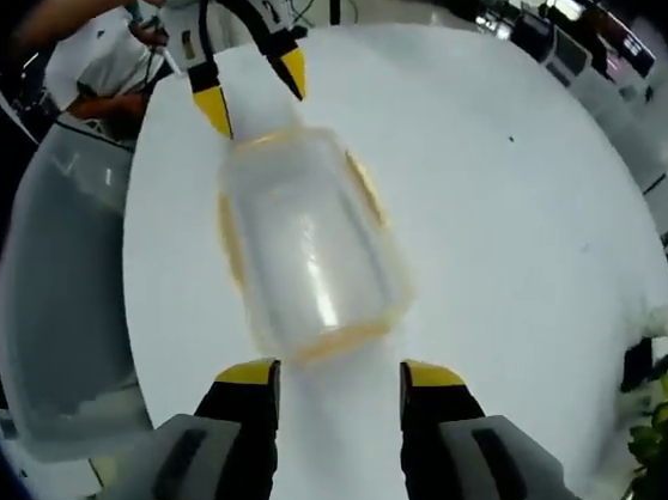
how far away is pixel (345, 461) from the camera in this shot
Roughly 17.0 cm.
Compute the depth of pixel (313, 432) in camera coordinates.
Maybe 18.1 cm.
How far is pixel (498, 299) from where the picture was taken?
It's about 21.9 cm away.
Give me the depth of pixel (159, 110).
Its depth is about 35.2 cm.
Compute the depth of pixel (241, 83) in camera coordinates.
Estimated at 35.6 cm.
How do pixel (311, 282) and pixel (266, 121) compare, which is closer to the camera?
pixel (311, 282)
I'm wondering how far pixel (266, 121) is from pixel (241, 83).
Just about 14.5 cm.
